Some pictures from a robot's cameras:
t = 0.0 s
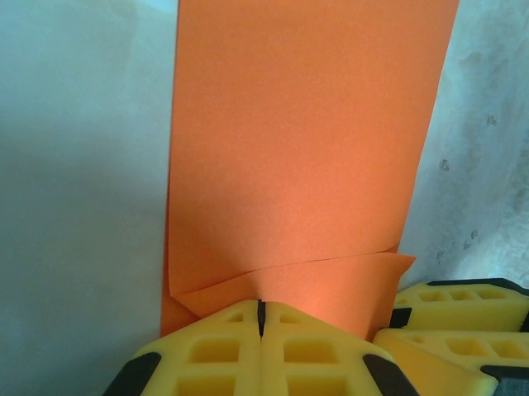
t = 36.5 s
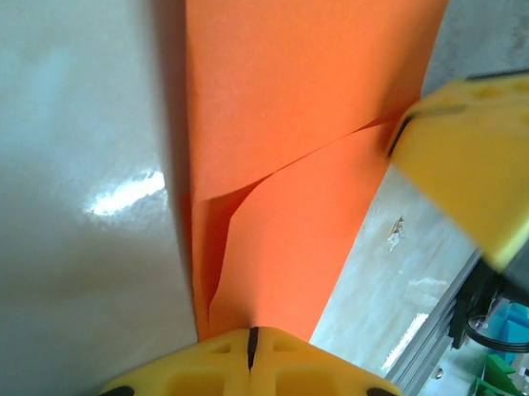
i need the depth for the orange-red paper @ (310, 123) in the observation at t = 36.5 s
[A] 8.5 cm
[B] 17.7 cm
[A]

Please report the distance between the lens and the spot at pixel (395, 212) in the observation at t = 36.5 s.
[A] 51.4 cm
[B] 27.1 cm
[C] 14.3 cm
[C]

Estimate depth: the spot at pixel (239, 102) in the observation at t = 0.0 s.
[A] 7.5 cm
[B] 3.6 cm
[A]

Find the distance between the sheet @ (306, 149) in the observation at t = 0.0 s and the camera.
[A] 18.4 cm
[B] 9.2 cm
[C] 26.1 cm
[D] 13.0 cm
[B]

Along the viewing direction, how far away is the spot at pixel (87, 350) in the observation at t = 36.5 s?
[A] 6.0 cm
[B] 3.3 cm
[A]

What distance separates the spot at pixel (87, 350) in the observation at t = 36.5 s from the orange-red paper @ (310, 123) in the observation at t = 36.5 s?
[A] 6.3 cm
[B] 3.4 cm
[A]

